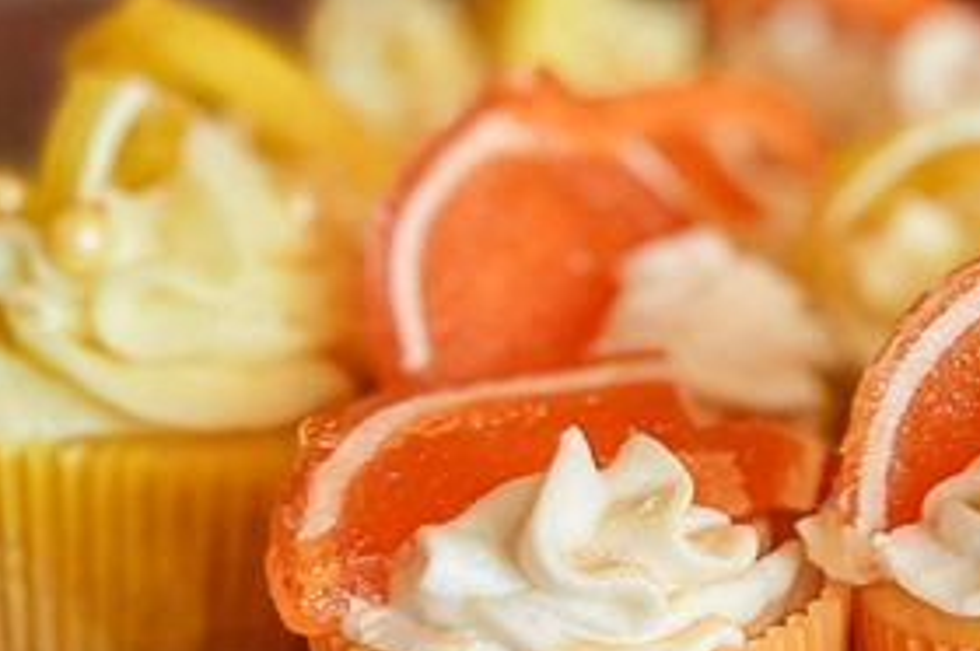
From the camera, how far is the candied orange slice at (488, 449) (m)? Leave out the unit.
0.432

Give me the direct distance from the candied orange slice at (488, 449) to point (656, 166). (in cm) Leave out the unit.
6.3

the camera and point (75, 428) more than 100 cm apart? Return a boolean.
False

